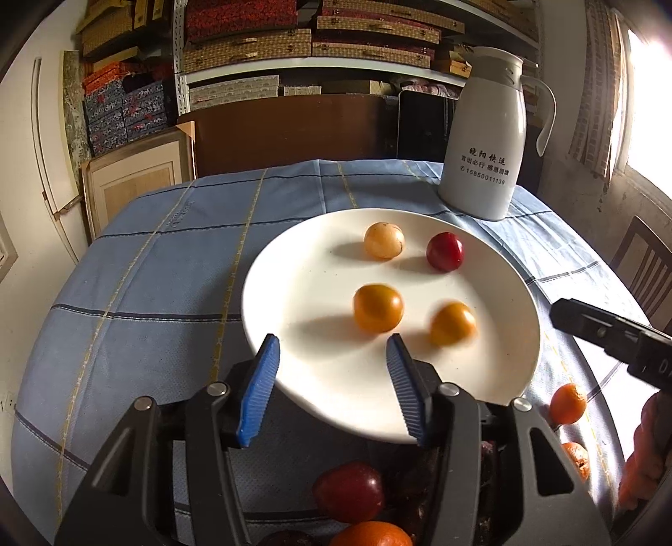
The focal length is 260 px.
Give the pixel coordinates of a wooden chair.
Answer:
[647, 269]

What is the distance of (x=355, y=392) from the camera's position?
157 mm

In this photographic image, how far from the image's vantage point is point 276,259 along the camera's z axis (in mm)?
234

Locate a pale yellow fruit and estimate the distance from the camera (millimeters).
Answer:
(383, 240), 255 millimeters

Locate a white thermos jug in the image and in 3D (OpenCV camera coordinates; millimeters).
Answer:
[487,139], at (236, -209, 299)

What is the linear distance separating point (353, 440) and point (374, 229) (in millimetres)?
196

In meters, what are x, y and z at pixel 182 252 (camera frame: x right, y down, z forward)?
(-0.191, -0.031, 0.288)

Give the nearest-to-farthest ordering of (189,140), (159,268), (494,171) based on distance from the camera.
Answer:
(159,268) < (494,171) < (189,140)

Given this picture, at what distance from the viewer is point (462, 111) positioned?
1.024ft

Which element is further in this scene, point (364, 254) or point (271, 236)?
point (271, 236)

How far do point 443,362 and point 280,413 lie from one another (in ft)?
0.41

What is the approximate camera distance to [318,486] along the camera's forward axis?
0.322ft

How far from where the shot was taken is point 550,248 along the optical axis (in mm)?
319

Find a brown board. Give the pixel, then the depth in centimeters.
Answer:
(286, 130), 93.7 centimeters

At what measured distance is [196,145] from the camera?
34.75 inches

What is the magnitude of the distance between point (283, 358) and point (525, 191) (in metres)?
0.63

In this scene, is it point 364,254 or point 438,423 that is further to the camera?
point 364,254

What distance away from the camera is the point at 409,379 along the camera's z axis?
0.08 metres

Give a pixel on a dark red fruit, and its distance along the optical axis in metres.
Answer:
(444, 251), 0.241 metres

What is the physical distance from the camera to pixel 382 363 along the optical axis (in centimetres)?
17.8

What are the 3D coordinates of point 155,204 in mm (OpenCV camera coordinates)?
(-344, -141, 402)

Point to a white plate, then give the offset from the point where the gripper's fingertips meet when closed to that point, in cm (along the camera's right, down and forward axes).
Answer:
(294,269), offset (-3.6, -4.2, 11.2)

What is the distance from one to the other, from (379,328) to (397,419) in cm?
6.9
